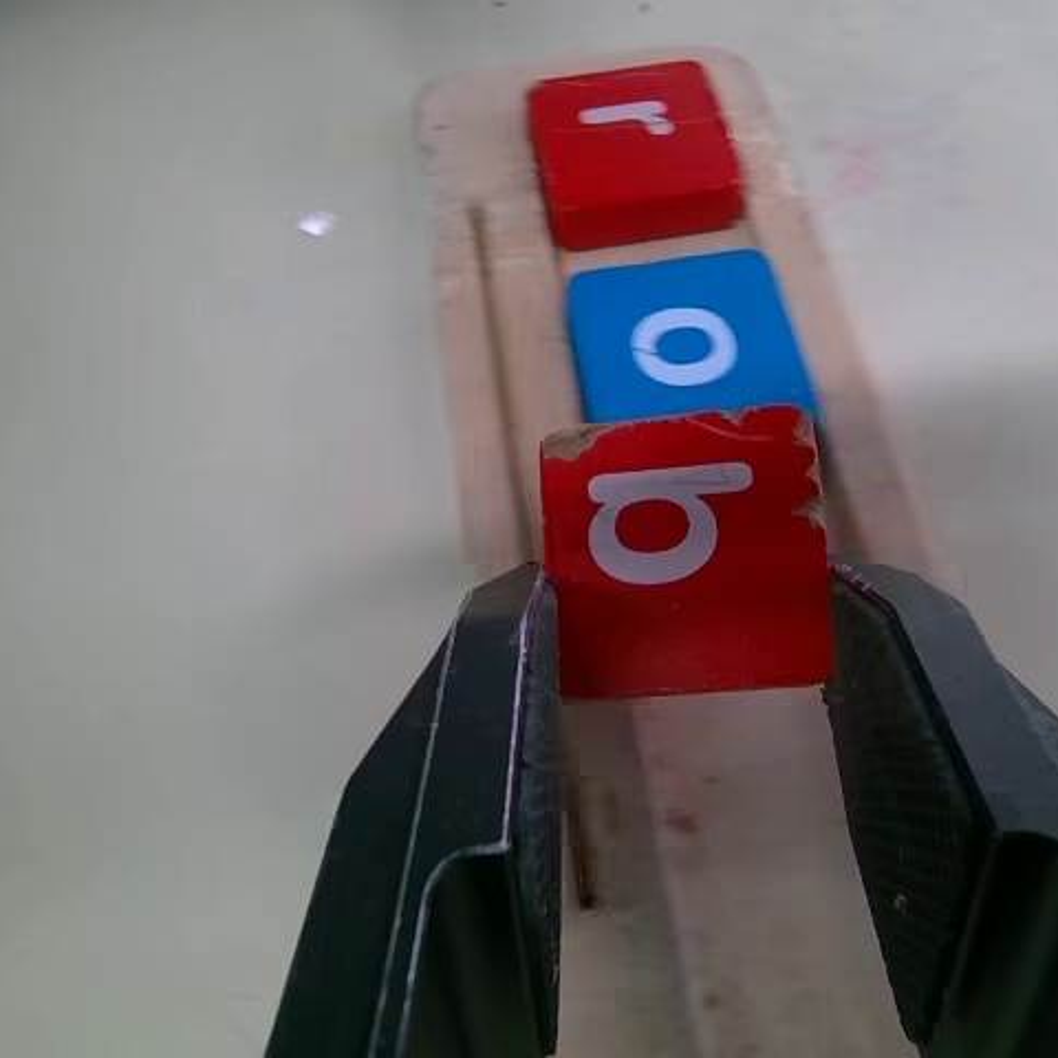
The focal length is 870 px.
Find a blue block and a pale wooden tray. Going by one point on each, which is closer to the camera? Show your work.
Blue block: at (675, 336), depth ≈ 12.7 cm
Pale wooden tray: at (726, 946), depth ≈ 10.0 cm
Compare the depths: 10.0 < 12.7
Answer: pale wooden tray
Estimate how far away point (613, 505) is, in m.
0.099
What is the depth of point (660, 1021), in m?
0.097
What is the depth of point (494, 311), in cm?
13.5
